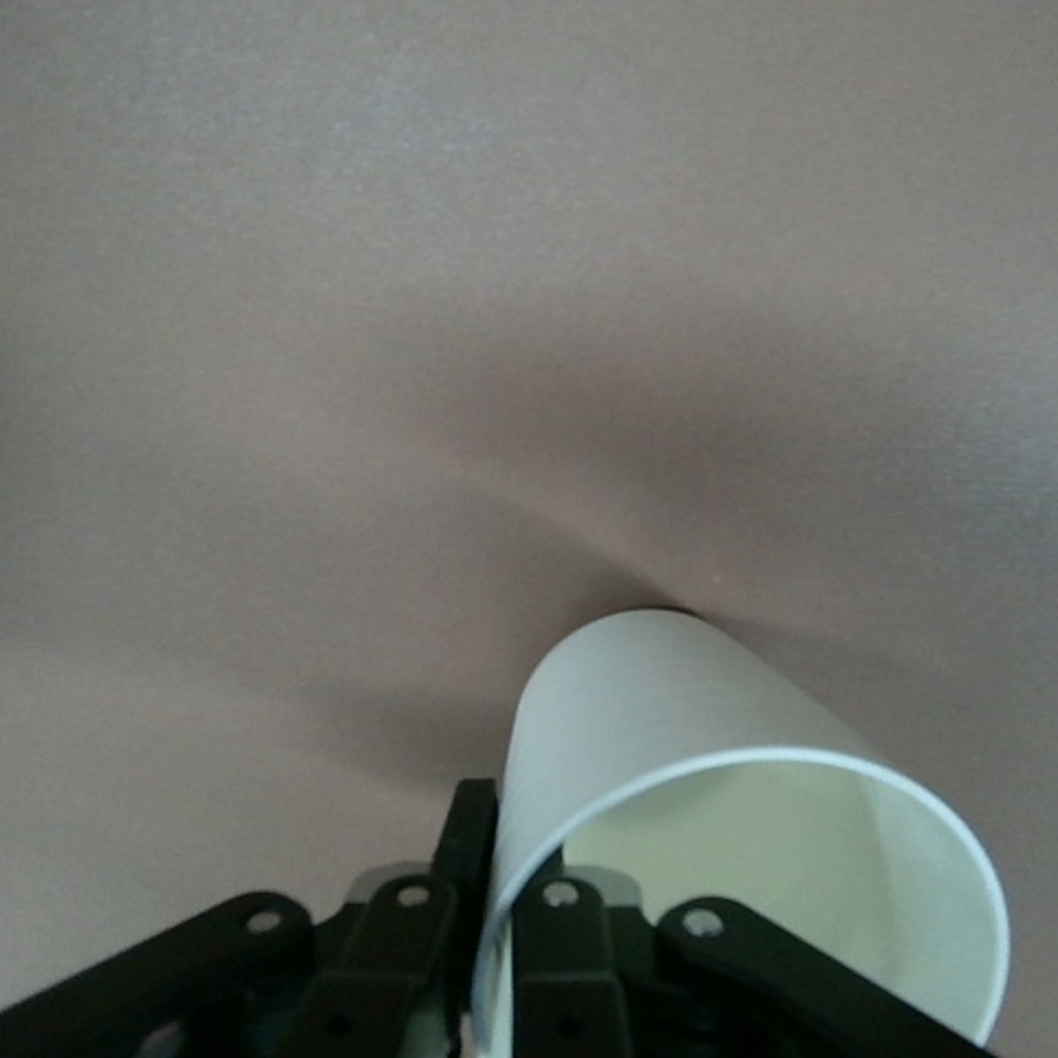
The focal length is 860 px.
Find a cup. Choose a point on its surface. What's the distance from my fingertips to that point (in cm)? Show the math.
Where the fingertips would meet: at (506, 861), depth ≈ 16.4 cm
Cup: at (677, 770), depth ≈ 11.3 cm
Forward = object depth - fingertip depth = 11.3 - 16.4 = -5.1 cm
Right of the fingertips ≈ 2.6 cm
Down from the fingertips ≈ -3.1 cm
Distance = sqrt(forward^2 + right^2 + down^2) = sqrt((-5.1)^2 + 2.6^2 + (-3.1)^2) = 6.5 cm
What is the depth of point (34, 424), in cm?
18.7
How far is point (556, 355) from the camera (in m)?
0.179
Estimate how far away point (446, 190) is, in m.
0.170
